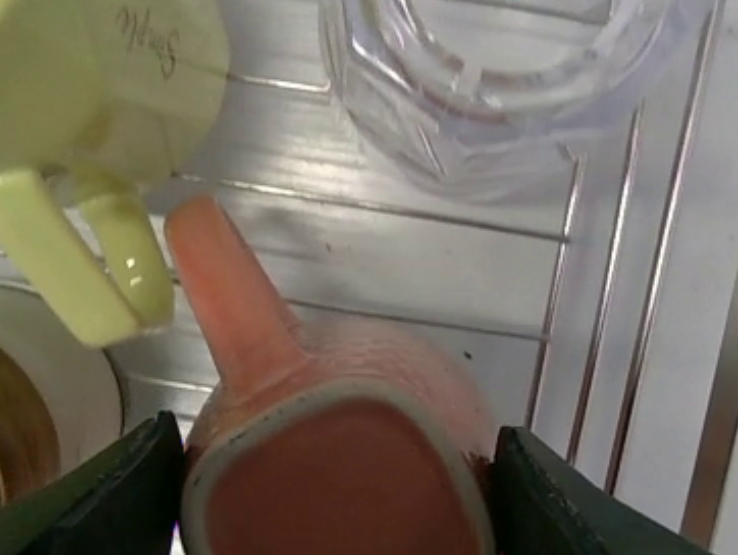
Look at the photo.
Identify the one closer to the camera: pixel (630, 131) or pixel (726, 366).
Pixel (726, 366) is closer to the camera.
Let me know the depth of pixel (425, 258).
Estimated at 0.255 metres.
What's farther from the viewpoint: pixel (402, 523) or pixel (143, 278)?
My answer is pixel (143, 278).
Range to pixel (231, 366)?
I'd estimate 0.147 metres.
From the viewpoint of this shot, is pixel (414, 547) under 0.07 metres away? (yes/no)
No.
